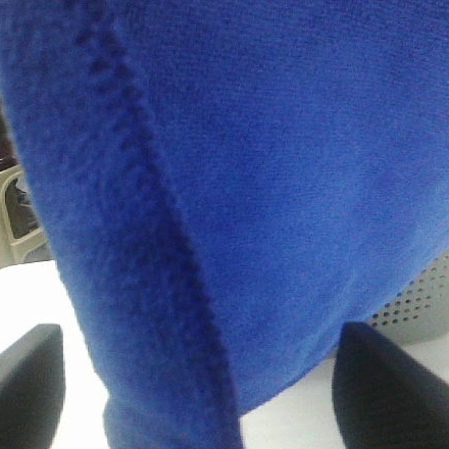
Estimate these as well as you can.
### lateral offset of the grey perforated basket at pixel (425, 310) from the gripper fingers (centimeters)? Answer in a sentence.
Taken left-right from the claw, the grey perforated basket at pixel (425, 310) is located 20.3 cm right.

### how far ahead of the gripper tips is the grey perforated basket at pixel (425, 310) along its axis
Use centimeters. Answer in a sentence.
The approach-axis offset between the TCP and the grey perforated basket at pixel (425, 310) is 28.8 cm.

